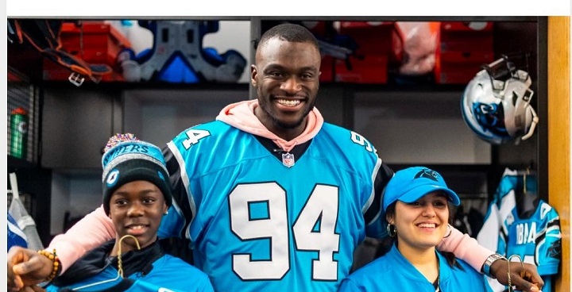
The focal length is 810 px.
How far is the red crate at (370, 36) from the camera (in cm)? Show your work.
Opposite edges: (339, 32), (393, 33)
True size ≈ 24.1 cm
Apparent size = sqrt((393 - 339)^2 + (33 - 32)^2) = 54 px
Depth = focal length * true size / apparent size = 810 * 24.1 / 54 = 361.5 cm
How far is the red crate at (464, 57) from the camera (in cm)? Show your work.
Opposite edges: (464, 22), (464, 84)
True size ≈ 27.3 cm
Apparent size = 84 - 22 = 62 px
Depth = focal length * true size / apparent size = 810 * 27.3 / 62 = 356.7 cm
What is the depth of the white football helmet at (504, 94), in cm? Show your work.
Opposite edges: (500, 57), (499, 144)
True size ≈ 31.9 cm
Apparent size = sqrt((500 - 499)^2 + (144 - 57)^2) = 87 px
Depth = focal length * true size / apparent size = 810 * 31.9 / 87 = 297.0 cm
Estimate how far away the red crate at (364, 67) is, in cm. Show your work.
Opposite edges: (334, 69), (387, 69)
True size ≈ 23.4 cm
Apparent size = 387 - 334 = 53 px
Depth = focal length * true size / apparent size = 810 * 23.4 / 53 = 357.6 cm
